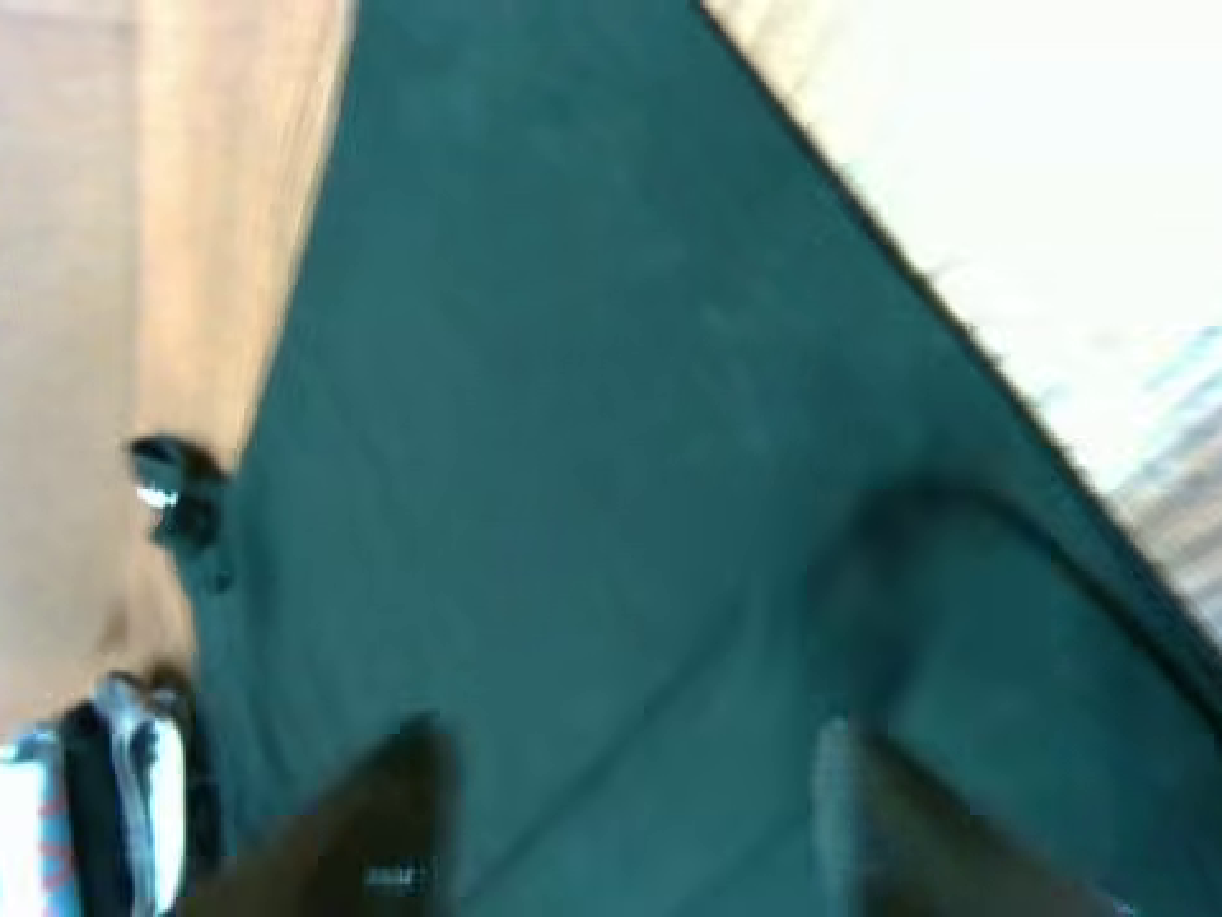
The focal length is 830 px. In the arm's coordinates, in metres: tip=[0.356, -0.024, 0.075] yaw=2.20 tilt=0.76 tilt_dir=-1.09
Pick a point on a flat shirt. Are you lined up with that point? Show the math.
Flat shirt: at (591, 383)
Where the gripper would land if it went straight down: (957, 536)
Gap right in the picture ~ -0.102 m
Gap up in the picture ~ 0.011 m
Picture right, in the arm's axes = (cos(yaw), sin(yaw)) = (cos(2.20), sin(2.20)) = (-0.589, 0.808)
Picture up, in the arm's axes = (-sin(yaw), cos(yaw)) = (-0.808, -0.589)
Move = gap right * picture right + gap up * picture up = -0.102 * (-0.589, 0.808) + 0.011 * (-0.808, -0.589) = (0.051, -0.089) m
Target = tip + move = (0.356, -0.024) + (0.051, -0.089) = (0.407, -0.113) m
Length of the move = sqrt(0.051**2 + (-0.089)**2) = 0.103 m
Lined up (within 0.02 m)? 0.103 >= 0.02, so no
